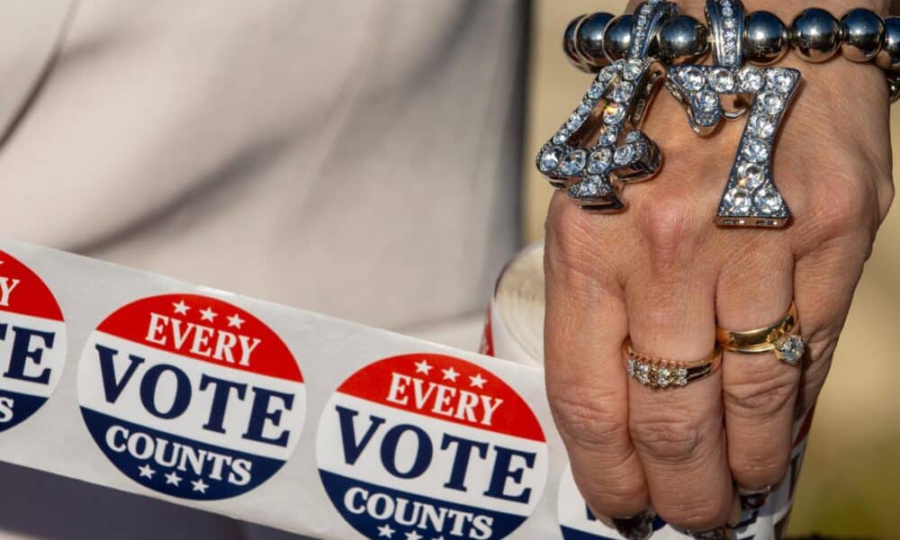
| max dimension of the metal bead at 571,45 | 1 cm |
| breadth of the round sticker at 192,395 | 5 cm |
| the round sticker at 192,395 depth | 38 cm |
